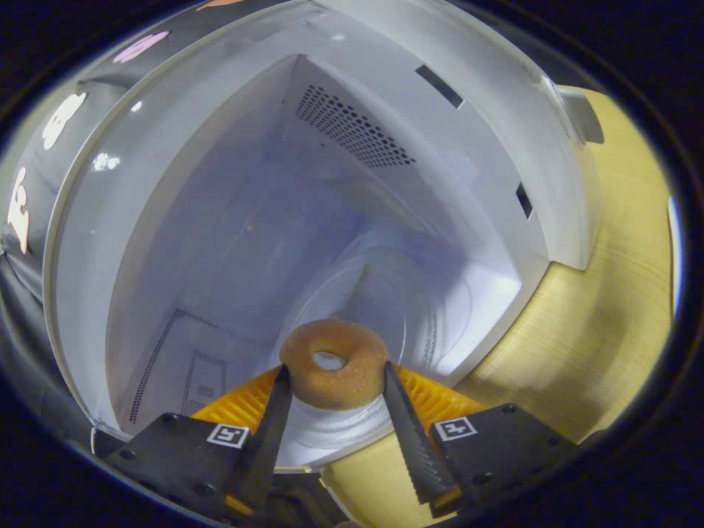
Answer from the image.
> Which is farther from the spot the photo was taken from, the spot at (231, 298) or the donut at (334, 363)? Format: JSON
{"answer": "spot at (231, 298)"}
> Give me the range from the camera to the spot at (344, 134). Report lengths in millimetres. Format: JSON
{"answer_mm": 99}
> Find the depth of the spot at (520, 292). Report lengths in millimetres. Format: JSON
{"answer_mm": 128}
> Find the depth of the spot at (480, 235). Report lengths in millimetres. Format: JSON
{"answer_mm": 113}
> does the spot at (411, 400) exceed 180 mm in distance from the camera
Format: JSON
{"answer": false}
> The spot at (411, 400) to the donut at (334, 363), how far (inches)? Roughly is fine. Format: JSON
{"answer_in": 2}
